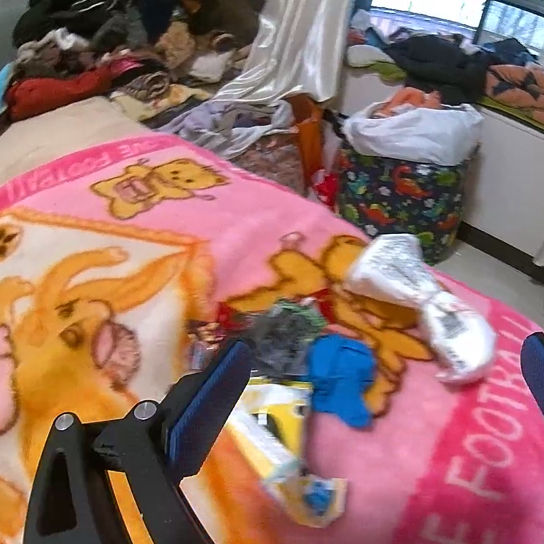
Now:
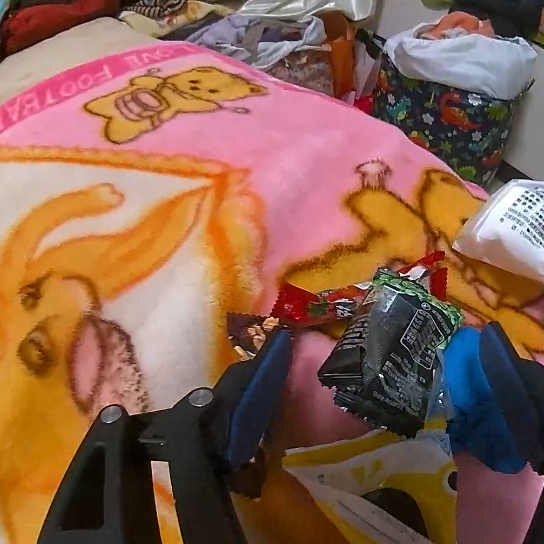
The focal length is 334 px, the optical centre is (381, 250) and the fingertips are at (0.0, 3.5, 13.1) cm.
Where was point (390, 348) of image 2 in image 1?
[269, 333]
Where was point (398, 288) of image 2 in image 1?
[285, 305]
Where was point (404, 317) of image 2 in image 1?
[281, 318]
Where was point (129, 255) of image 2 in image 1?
[133, 290]
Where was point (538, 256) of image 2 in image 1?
[394, 286]
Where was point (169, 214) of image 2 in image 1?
[158, 268]
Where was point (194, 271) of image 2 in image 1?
[172, 299]
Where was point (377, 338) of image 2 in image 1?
[262, 328]
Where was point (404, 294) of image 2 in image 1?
[287, 308]
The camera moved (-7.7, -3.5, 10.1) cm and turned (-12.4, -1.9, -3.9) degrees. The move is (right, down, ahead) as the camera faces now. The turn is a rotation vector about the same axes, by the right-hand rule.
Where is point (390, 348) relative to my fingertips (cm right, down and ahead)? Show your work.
In image 1: (269, 333)
Lens distortion: too large to triangulate
Depth by eye: about 12.9 cm
Right of the camera = (x - centre x) * depth / focal length = (390 - 381) * 12.9 / 334 = 0.3 cm
Down from the camera = (y - centre y) * depth / focal length = (348 - 250) * 12.9 / 334 = 3.8 cm
Offset = (right, down, depth) - fingertips = (0.3, 3.8, 12.9) - (0.0, 3.5, 13.1) = (0.3, 0.3, -0.2) cm
Would closing now pinch that exact spot? yes
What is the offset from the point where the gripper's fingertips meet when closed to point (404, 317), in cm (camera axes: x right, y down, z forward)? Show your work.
In image 1: (281, 318)
Lens distortion: too large to triangulate
Depth by eye: about 14.2 cm
Right of the camera = (x - centre x) * depth / focal length = (404 - 381) * 14.2 / 334 = 1.0 cm
Down from the camera = (y - centre y) * depth / focal length = (317 - 250) * 14.2 / 334 = 2.8 cm
Offset = (right, down, depth) - fingertips = (1.0, 2.8, 14.2) - (0.0, 3.5, 13.1) = (1.0, -0.7, 1.1) cm
Would closing now pinch that exact spot? maybe
